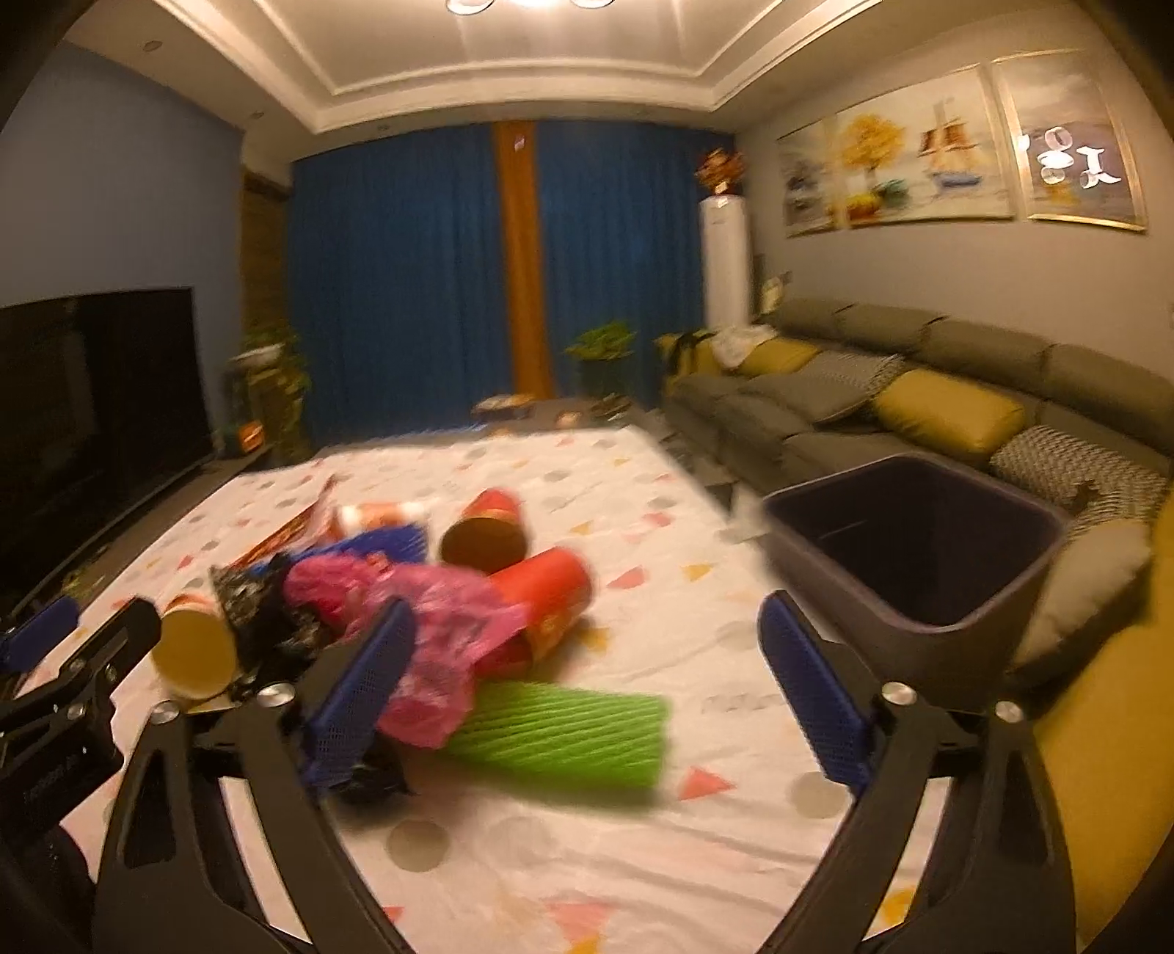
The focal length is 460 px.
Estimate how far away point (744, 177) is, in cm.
294.5
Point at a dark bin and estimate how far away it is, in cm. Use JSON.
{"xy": [927, 558], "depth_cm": 36.0}
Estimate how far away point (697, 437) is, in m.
2.478
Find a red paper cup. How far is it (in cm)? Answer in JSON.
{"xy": [486, 541], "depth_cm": 36.0}
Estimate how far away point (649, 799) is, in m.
0.183
